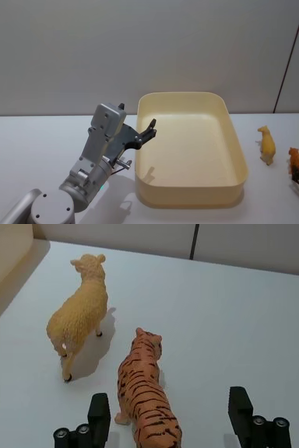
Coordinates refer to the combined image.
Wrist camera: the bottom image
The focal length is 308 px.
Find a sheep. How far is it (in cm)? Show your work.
Pixel: (81, 312)
Opposite edges: (59, 308), (99, 323)
Apparent size = sqrt((99 - 59)^2 + (323 - 308)^2) = 43 px
Real size ≈ 3.2 cm
Depth = focal length * real size / apparent size = 308 * 3.2 / 43 = 22.9 cm
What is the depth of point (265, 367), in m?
0.274
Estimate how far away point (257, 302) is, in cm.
34.7
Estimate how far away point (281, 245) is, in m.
0.381
